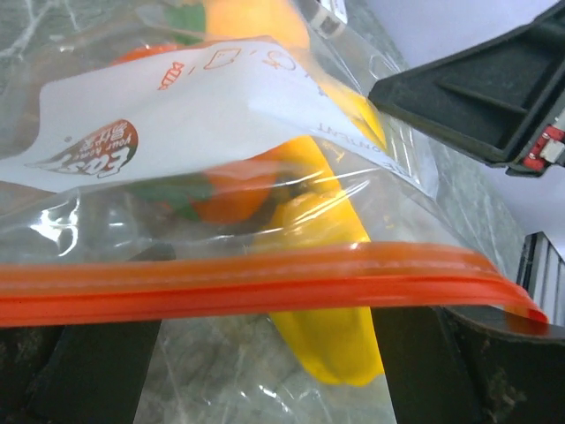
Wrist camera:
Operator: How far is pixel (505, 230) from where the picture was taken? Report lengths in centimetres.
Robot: 44 centimetres
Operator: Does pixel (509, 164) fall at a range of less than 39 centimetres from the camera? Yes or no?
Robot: yes
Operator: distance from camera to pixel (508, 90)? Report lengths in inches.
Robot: 7 inches
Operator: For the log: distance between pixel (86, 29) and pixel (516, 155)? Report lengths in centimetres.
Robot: 24 centimetres
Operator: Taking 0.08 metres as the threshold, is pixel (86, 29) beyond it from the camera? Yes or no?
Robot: yes
